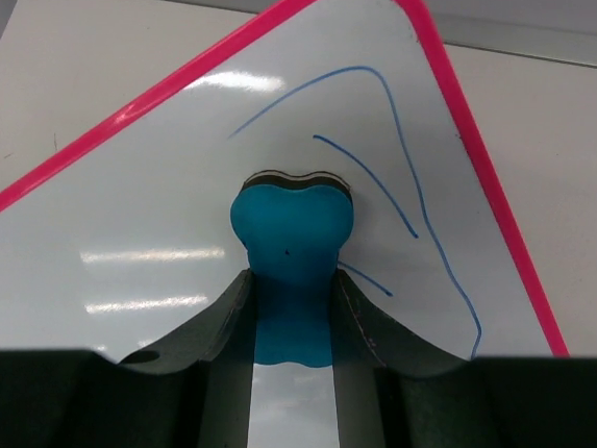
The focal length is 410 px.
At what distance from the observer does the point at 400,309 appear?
0.164 metres

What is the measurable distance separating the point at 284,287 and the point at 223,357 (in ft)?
0.223

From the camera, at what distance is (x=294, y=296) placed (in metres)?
0.142

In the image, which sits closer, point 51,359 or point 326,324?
point 51,359

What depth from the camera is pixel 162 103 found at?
14.1 cm

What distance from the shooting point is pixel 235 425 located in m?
0.084

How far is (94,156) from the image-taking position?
15.0cm

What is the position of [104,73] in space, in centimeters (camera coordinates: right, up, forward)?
(-20.4, 15.8, 42.7)

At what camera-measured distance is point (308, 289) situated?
14.0cm

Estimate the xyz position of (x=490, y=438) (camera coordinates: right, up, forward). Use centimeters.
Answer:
(1.5, -1.7, 3.2)

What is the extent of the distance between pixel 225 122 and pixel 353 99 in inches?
1.76

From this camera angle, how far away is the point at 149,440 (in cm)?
4.5

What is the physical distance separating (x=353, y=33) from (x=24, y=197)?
5.36 inches

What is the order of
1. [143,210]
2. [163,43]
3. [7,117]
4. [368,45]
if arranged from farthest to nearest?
[7,117], [163,43], [143,210], [368,45]

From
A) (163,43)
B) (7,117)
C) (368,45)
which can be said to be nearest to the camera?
(368,45)

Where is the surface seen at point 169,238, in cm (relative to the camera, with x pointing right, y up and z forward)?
(-5.2, -0.6, 16.2)

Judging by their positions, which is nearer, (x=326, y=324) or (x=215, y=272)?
(x=326, y=324)

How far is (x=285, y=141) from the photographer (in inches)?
5.66

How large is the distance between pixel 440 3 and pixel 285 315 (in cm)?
28.9

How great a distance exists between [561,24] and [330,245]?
273mm

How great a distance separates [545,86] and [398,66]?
0.692ft

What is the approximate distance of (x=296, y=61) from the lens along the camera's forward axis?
13.3cm

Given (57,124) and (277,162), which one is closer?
(277,162)
